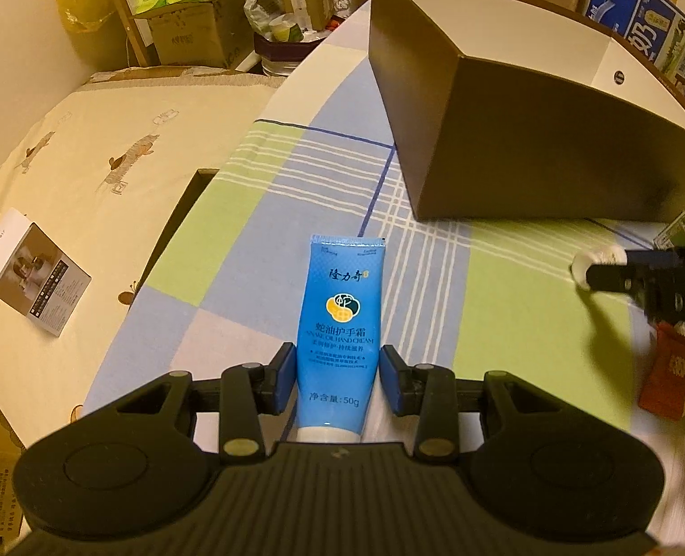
farther target (pixel [528, 485], pixel [246, 297]):
Pixel [246, 297]
viewer distance to pixel [324, 193]:
9 inches
pixel [107, 296] z-depth:
19 inches
